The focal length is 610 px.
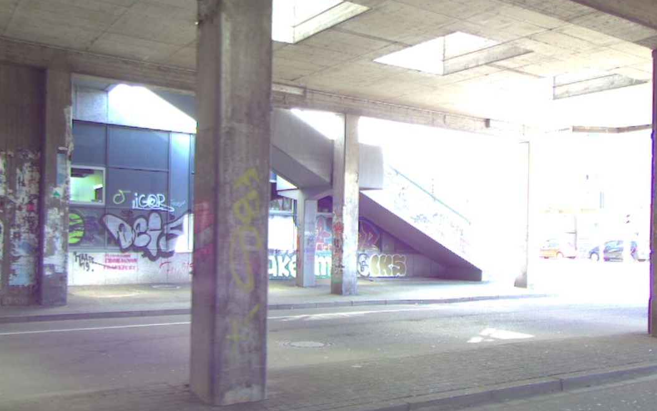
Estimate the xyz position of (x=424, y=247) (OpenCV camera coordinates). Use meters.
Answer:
(3.26, 1.39, 21.38)

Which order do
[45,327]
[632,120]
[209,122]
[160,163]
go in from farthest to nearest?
[632,120] > [160,163] > [45,327] > [209,122]

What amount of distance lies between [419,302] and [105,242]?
26.9ft

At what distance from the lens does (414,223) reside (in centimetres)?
1939

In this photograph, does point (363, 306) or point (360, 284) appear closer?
point (363, 306)

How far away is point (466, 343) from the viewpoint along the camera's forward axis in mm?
7749

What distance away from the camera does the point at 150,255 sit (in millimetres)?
16361

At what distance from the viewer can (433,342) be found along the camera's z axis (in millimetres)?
8242

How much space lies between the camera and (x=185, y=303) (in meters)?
5.03

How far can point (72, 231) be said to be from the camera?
1529 centimetres

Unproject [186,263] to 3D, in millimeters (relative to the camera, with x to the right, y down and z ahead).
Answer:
(-1196, 468, 5082)

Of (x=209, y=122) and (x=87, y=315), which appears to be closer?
(x=209, y=122)

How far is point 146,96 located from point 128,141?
1275 millimetres

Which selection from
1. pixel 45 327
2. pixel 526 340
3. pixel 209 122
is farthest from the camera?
pixel 45 327

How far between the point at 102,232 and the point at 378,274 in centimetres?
862

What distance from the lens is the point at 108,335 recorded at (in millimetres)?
8534

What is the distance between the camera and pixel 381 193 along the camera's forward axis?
18659 millimetres

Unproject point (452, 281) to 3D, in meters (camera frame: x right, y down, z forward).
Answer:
(3.76, 2.24, 18.99)

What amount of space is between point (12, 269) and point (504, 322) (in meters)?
9.10

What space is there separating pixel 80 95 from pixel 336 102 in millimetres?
6491

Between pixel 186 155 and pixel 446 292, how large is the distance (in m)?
12.4

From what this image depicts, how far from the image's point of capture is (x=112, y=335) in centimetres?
854

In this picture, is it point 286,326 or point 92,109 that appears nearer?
point 286,326
